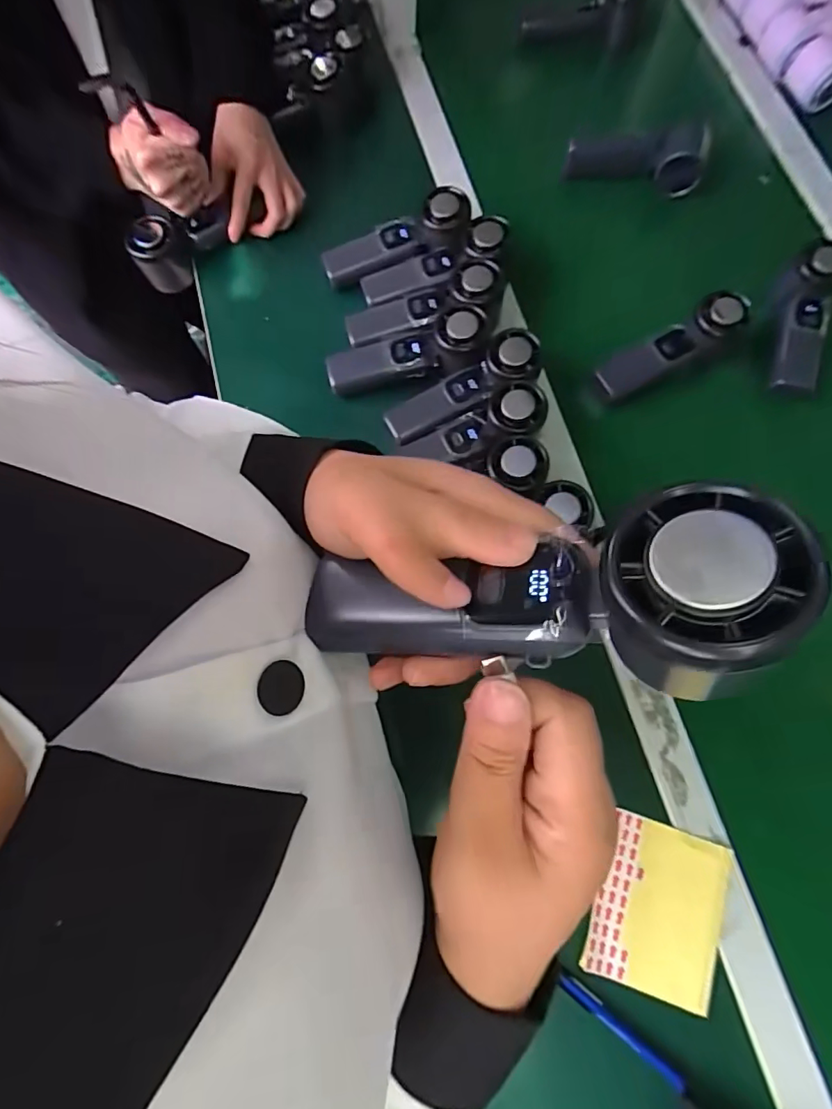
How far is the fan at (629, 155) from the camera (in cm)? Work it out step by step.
Opposite edges: (563, 176), (710, 154)
Physical span: about 17.9 cm
Span in the image = sqrt((710 - 563)^2 + (176 - 154)^2) = 149 px
Focal length: about 500 px
Distance = focal length * physical span / span in the image = 500 * 17.9 / 149 = 60.1 cm
